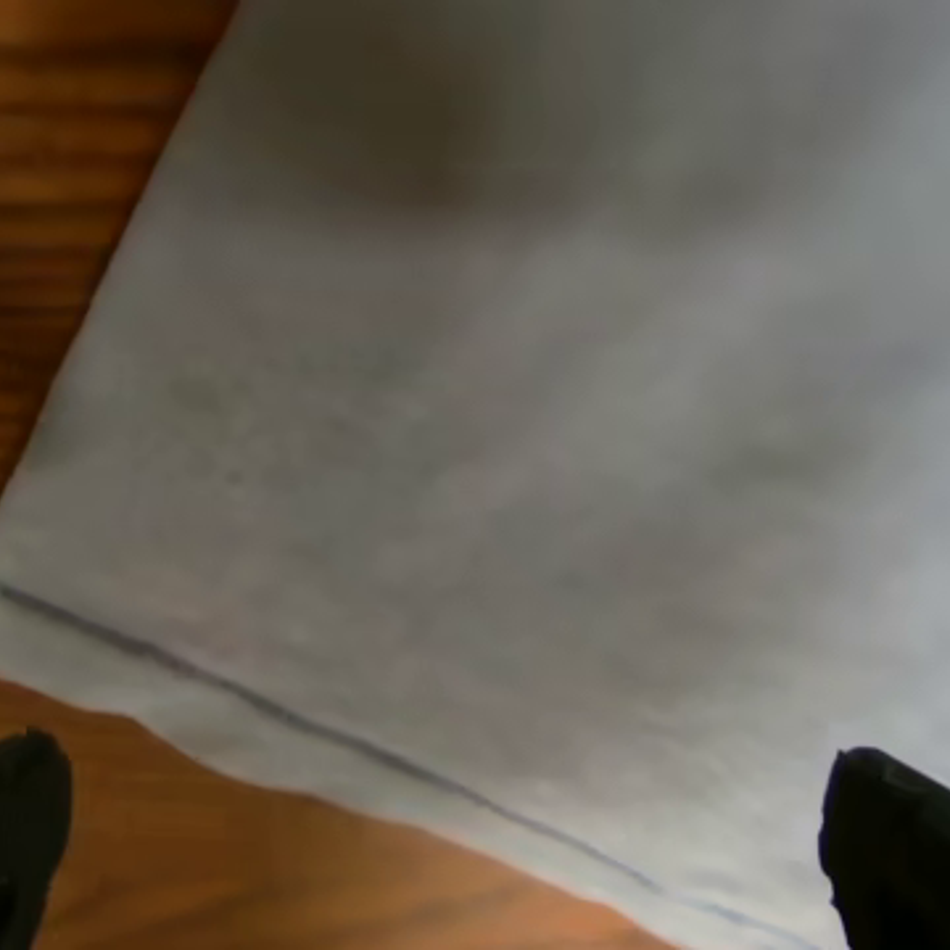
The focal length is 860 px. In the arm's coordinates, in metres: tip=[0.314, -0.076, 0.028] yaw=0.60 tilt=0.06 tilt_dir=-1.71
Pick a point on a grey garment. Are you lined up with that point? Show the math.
Grey garment: pixel (663, 436)
Spot straight below the gripper: (456, 578)
Gap right in the picture ≈ 0.028 m
Gap up in the picture ≈ 0.025 m
Picture right, in the arm's axes = (cos(yaw), sin(yaw)) = (cos(0.60), sin(0.60)) = (0.825, 0.565)
Picture up, in the arm's axes = (-sin(yaw), cos(yaw)) = (-0.565, 0.825)
Move = gap right * picture right + gap up * picture up = 0.028 * (0.825, 0.565) + 0.025 * (-0.565, 0.825) = (0.009, 0.036) m
Target = tip + move = (0.314, -0.076) + (0.009, 0.036) = (0.323, -0.040) m
Length of the move = sqrt(0.009^2 + 0.036^2) = 0.037 m
Lined up (within 0.02 m)? 0.037 >= 0.02, so no
